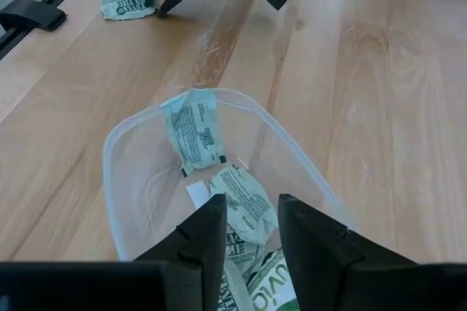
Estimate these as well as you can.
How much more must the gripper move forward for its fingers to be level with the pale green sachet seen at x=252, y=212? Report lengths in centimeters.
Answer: 4.5 cm in the pointing direction.
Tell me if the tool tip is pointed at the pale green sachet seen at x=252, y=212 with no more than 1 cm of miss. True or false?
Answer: false
